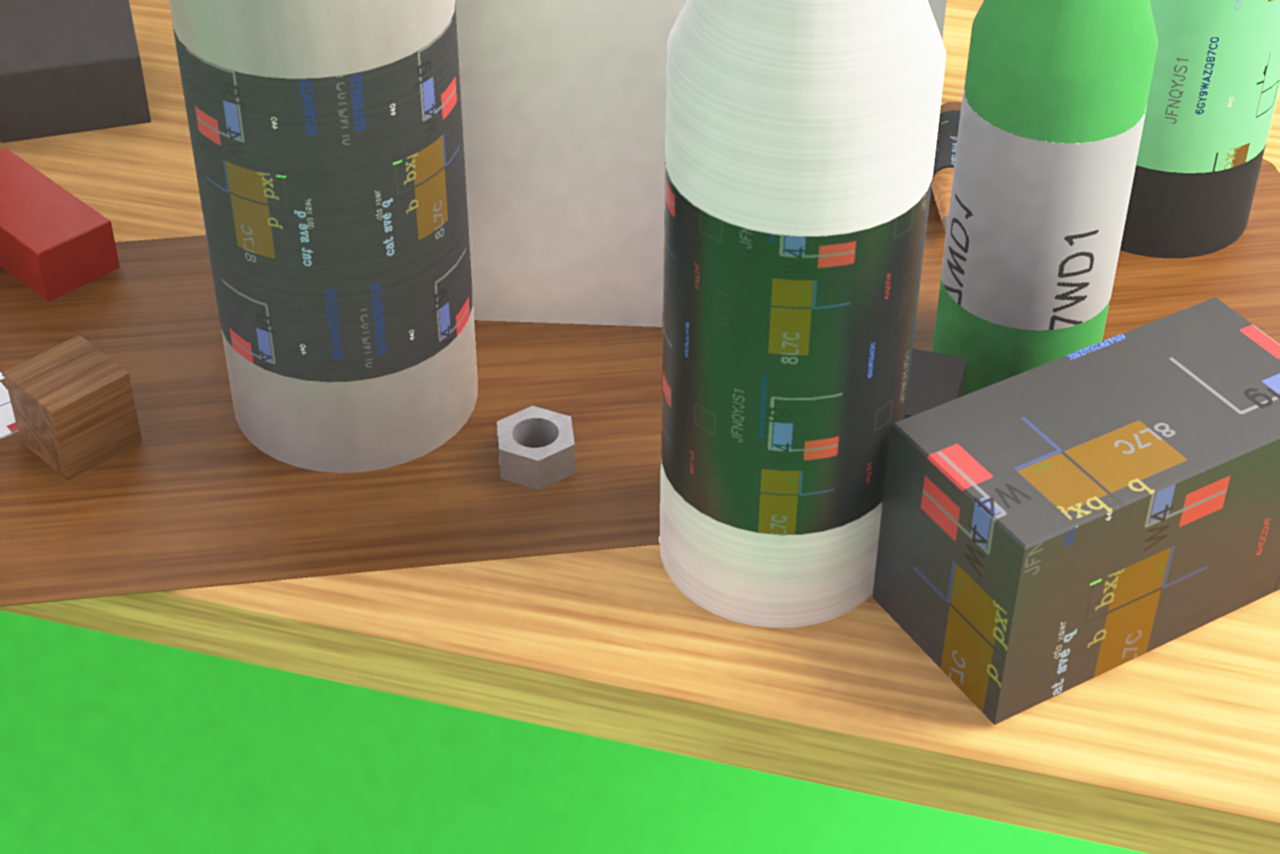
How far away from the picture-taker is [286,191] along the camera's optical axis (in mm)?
627

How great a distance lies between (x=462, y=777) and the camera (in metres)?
1.39

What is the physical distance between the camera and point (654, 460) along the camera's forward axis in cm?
70.6

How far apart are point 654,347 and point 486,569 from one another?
0.13 meters

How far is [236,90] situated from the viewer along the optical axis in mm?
609

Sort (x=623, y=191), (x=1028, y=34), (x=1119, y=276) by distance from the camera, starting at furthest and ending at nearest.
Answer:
(x=1119, y=276) > (x=623, y=191) > (x=1028, y=34)

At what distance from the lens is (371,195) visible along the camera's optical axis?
24.89 inches

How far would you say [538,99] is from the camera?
705 mm

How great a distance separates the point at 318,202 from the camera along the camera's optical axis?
0.63 m

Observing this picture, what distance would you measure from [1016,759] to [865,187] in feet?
0.60

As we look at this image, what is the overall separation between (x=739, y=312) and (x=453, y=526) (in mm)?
157

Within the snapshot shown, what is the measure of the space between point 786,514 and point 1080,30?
17.7 cm

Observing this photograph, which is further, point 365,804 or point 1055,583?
point 365,804

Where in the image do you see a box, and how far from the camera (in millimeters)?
(1086, 508), 577 millimeters

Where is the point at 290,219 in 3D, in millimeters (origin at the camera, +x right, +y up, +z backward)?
(-109, 65, -634)

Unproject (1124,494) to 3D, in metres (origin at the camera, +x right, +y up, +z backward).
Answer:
(0.139, -0.019, -0.582)

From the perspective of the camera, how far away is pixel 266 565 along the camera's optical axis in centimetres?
66.4

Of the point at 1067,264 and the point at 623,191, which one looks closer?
the point at 1067,264
